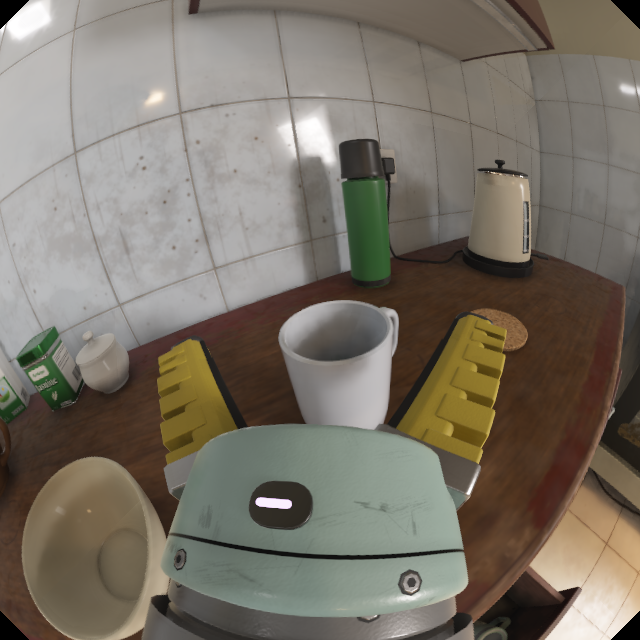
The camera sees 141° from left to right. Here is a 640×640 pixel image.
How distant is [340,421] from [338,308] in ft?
0.293

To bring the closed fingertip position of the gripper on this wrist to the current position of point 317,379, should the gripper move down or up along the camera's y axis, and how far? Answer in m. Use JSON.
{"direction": "down", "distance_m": 0.021}

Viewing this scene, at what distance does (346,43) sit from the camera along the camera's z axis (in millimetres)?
337

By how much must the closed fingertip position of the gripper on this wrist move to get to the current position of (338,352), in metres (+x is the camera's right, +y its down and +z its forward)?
(0.013, 0.015, 0.117)

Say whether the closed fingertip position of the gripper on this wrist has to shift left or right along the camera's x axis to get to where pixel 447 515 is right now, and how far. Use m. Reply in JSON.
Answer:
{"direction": "right", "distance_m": 0.020}

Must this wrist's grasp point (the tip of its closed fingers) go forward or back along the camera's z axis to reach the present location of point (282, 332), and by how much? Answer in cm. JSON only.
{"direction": "forward", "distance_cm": 6.4}

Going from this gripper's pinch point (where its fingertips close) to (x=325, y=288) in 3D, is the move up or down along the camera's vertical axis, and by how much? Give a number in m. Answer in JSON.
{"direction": "up", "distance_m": 0.075}

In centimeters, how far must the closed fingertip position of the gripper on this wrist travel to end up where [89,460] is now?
21.1

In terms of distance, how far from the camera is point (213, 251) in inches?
17.31

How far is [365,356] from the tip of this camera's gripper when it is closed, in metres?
0.038

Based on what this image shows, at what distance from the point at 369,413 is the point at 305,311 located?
0.301ft

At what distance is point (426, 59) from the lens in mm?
413

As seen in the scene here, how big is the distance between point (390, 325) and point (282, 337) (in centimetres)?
7.3

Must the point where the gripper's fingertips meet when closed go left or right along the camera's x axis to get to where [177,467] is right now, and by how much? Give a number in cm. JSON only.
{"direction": "left", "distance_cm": 4.0}

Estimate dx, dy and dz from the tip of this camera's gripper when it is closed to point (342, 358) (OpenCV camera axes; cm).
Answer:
(1.7, 2.1, 12.0)

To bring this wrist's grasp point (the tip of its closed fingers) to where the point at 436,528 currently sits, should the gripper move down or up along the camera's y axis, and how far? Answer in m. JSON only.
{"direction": "down", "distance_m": 0.020}

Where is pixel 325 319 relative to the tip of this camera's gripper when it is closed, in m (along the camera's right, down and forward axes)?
(0.001, -0.015, 0.099)

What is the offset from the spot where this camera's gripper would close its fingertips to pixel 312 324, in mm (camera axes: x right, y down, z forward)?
(-9, -11, 96)

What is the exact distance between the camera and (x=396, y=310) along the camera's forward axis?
0.391 meters

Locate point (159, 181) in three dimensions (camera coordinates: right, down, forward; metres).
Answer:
(-0.273, -0.235, 0.340)
